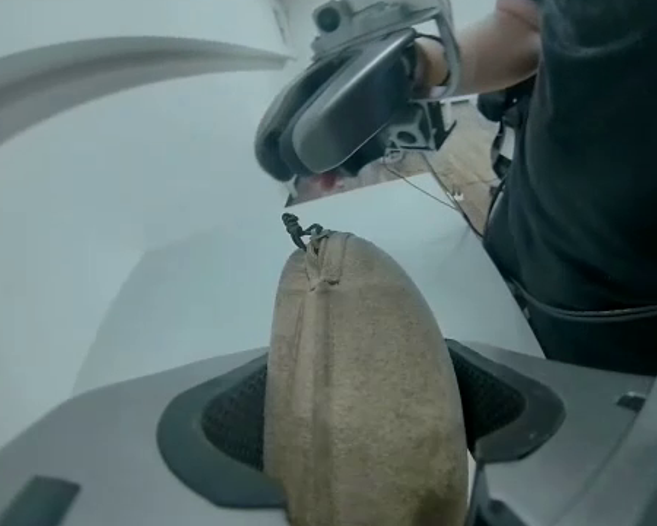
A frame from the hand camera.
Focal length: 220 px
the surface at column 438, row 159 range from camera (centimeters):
190.1
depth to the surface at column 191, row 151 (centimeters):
101.0
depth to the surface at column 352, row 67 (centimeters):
8.0
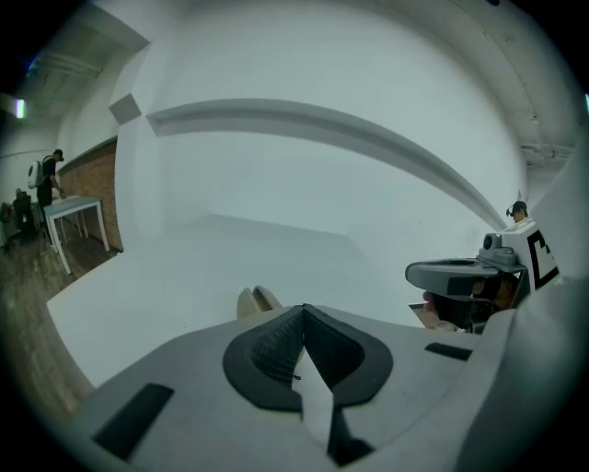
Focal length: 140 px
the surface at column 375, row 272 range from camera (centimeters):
56.5
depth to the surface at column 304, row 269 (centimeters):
50.4
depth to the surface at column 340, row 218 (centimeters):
95.4
